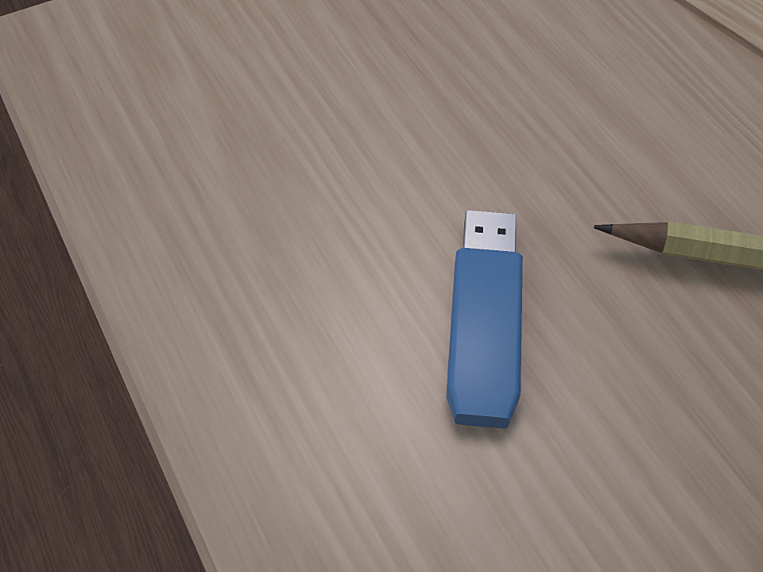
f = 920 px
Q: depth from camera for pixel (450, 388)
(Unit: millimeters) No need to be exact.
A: 191mm
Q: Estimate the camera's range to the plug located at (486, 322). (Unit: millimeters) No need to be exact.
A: 200mm
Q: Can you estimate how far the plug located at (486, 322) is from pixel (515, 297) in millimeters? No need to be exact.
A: 10mm
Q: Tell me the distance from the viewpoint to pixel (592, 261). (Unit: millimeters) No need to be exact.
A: 218mm
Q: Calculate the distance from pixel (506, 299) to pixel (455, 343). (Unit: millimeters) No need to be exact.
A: 16mm
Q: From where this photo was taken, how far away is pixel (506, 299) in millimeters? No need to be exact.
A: 203mm
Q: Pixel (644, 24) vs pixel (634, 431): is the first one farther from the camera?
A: yes
